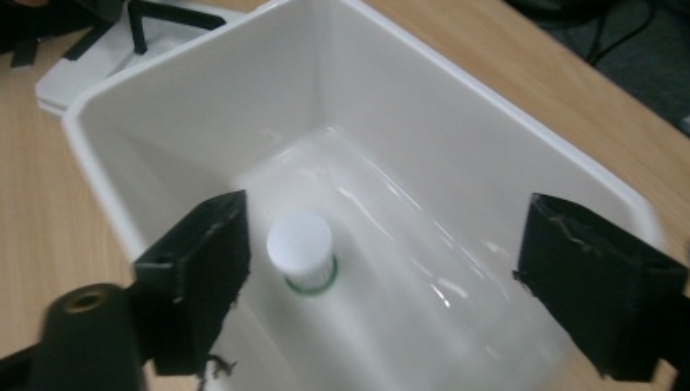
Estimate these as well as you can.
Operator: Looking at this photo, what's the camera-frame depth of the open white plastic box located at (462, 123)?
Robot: 20.6 cm.
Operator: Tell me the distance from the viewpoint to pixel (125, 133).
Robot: That's 21.1 cm.
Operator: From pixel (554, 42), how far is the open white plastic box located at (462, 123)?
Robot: Estimated: 27.5 cm.
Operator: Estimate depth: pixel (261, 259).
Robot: It's 27.7 cm away.
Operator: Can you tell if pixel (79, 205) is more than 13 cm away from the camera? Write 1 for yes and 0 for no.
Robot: 1
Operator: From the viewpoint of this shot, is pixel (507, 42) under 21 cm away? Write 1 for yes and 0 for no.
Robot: 0
